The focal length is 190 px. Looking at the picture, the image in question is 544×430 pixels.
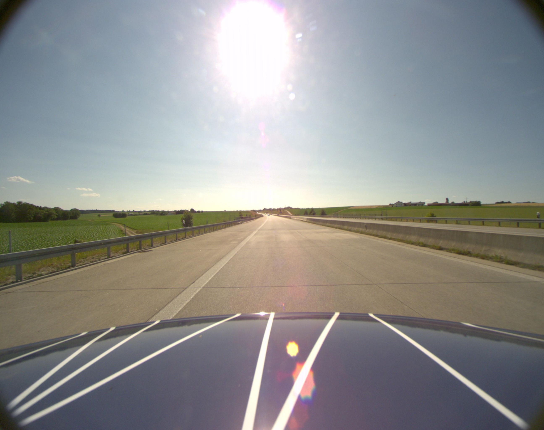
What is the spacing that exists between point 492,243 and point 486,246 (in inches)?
7.6

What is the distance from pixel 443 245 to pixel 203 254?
9.80 metres

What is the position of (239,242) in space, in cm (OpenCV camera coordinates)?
(-207, 157, 1194)

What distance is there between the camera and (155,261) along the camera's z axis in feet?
24.1

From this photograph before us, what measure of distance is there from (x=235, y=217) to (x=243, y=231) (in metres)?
21.4

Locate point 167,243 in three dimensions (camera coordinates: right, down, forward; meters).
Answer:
(-6.77, 1.69, 12.22)

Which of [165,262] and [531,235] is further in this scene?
[531,235]

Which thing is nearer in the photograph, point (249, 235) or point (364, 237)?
point (364, 237)

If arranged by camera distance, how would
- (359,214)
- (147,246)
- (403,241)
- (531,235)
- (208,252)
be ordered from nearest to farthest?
1. (208,252)
2. (403,241)
3. (147,246)
4. (531,235)
5. (359,214)

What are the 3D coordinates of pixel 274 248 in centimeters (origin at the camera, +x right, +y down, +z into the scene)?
(9, 153, 944)

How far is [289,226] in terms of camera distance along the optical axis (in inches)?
953

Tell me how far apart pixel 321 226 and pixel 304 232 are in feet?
21.8

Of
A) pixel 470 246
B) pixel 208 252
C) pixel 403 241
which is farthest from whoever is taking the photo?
pixel 403 241

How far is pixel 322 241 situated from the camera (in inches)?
425

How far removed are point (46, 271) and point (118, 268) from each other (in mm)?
2477

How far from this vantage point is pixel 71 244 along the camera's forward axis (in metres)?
44.9

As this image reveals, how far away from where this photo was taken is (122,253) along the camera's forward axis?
363 inches

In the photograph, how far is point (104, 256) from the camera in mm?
8554

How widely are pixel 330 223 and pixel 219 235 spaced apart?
42.4 ft

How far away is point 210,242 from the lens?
12.4 metres

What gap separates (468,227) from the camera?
17.1 metres

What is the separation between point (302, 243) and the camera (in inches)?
419

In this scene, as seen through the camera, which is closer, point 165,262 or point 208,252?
point 165,262
